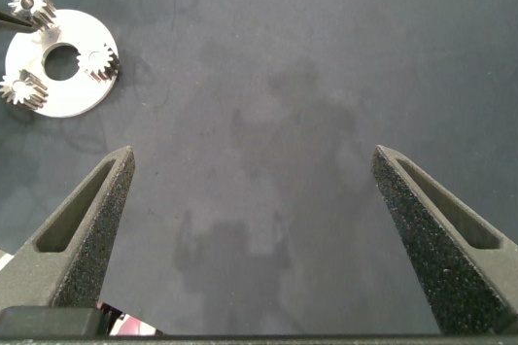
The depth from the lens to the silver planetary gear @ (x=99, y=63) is 14.8 inches.
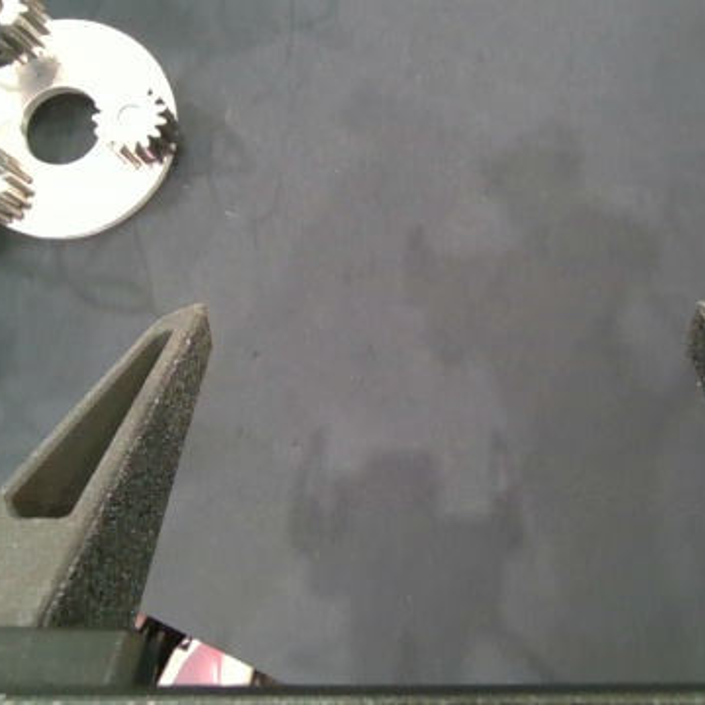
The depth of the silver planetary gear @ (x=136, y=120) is 14.9 inches.
